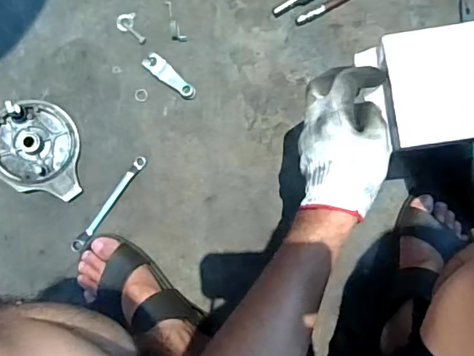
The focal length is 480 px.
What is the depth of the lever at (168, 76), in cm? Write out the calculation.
Edges: (147, 56), (192, 98)
True size across the view ≈ 8.9 cm
Size in the image = √((192 - 147)² + (98 - 56)²) = 62 px
Depth = focal length × true size / size in the image = 480 × 8.9 / 62 = 68.9 cm
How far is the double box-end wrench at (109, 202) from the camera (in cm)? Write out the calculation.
Edges: (145, 157), (73, 251)
True size across the view ≈ 16.9 cm
Size in the image = √((145 - 73)² + (251 - 157)²) = 118 px
Depth = focal length × true size / size in the image = 480 × 16.9 / 118 = 68.7 cm
